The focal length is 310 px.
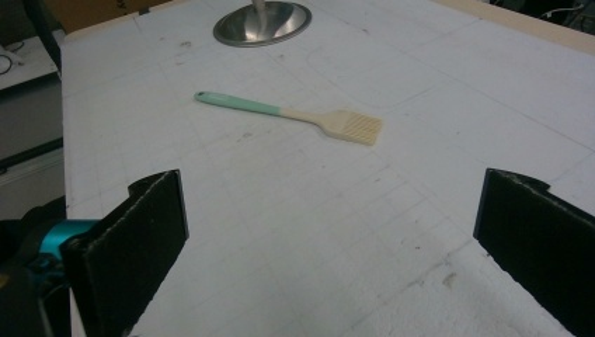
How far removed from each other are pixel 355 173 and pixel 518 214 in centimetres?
16.9

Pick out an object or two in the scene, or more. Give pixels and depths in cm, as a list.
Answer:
- teal-handled pastry brush (295,113): 29.4 cm

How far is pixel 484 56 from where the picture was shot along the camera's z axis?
1.079ft

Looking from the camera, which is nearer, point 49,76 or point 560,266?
point 560,266

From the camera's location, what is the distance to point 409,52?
0.353 meters

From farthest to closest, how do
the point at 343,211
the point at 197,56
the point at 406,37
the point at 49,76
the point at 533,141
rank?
the point at 49,76 > the point at 197,56 > the point at 406,37 > the point at 533,141 > the point at 343,211

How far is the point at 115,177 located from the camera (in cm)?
27.0

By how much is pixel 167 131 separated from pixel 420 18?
35.2cm

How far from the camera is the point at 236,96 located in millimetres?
332

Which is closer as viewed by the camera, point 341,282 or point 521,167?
point 341,282

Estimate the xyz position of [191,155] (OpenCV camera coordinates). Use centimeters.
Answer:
(-9.7, -1.1, 27.7)

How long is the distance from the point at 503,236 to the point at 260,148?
0.216m

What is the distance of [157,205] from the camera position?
0.259 ft

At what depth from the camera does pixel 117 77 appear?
0.393m

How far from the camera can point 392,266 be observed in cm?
18.8

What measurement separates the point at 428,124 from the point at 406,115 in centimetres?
2.2

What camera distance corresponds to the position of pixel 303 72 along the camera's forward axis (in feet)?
1.147

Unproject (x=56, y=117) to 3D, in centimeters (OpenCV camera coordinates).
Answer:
(-116.9, -24.5, 146.8)
